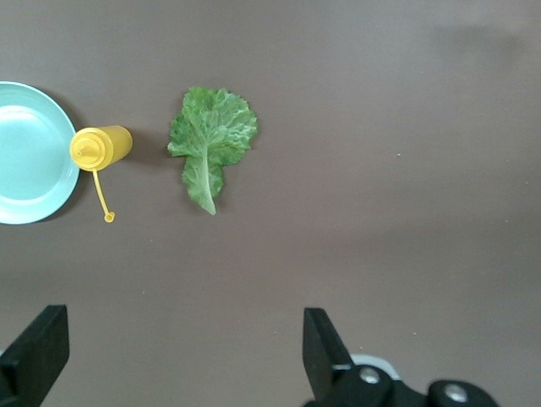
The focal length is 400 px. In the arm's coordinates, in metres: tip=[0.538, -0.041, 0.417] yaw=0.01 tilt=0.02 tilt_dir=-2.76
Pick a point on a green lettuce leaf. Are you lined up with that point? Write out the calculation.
Green lettuce leaf: pixel (215, 128)
Going straight down, the gripper lands at: (211, 178)
Offset right in the picture ≈ 0.007 m
Offset up in the picture ≈ 0.070 m
Picture right, in the arm's axes = (cos(yaw), sin(yaw)) = (cos(0.01), sin(0.01)) = (1.000, 0.010)
Picture up, in the arm's axes = (-sin(yaw), cos(yaw)) = (-0.010, 1.000)
Move = offset right × picture right + offset up × picture up = 0.007 × (1.000, 0.010) + 0.070 × (-0.010, 1.000) = (0.006, 0.070) m
New position = tip + move = (0.538, -0.041) + (0.006, 0.070) = (0.544, 0.029) m
Length of the move = √(0.006² + 0.070²) = 0.070 m
Lined up (within 0.02 m)? 0.070 ≥ 0.02, so no
